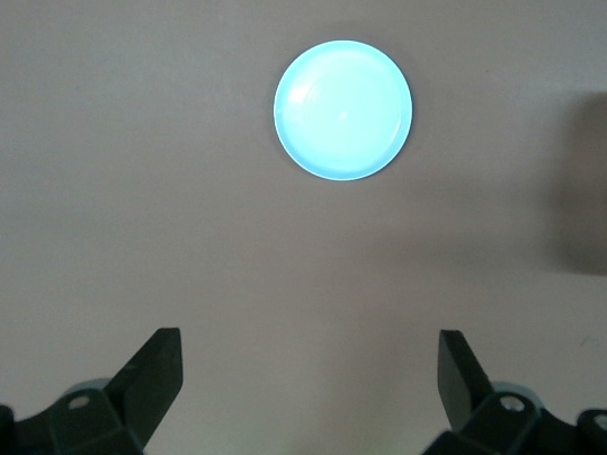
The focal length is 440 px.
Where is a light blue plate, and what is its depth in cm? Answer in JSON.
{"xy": [341, 106], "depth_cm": 60.2}
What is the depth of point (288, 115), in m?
0.606
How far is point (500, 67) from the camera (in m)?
0.594
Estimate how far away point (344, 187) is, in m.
0.625
